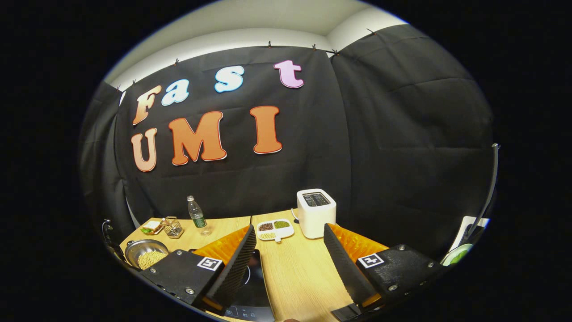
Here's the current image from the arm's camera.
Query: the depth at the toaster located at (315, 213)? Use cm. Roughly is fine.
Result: 45 cm
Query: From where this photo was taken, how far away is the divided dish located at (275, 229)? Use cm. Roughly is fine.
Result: 56 cm
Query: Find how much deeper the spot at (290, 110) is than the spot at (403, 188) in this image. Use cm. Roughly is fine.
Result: 26 cm
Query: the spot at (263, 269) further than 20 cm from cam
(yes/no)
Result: yes
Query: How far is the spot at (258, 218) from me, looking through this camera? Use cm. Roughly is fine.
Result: 70 cm
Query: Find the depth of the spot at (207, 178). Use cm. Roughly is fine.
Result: 75 cm
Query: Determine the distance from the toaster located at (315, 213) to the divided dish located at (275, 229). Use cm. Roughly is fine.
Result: 23 cm
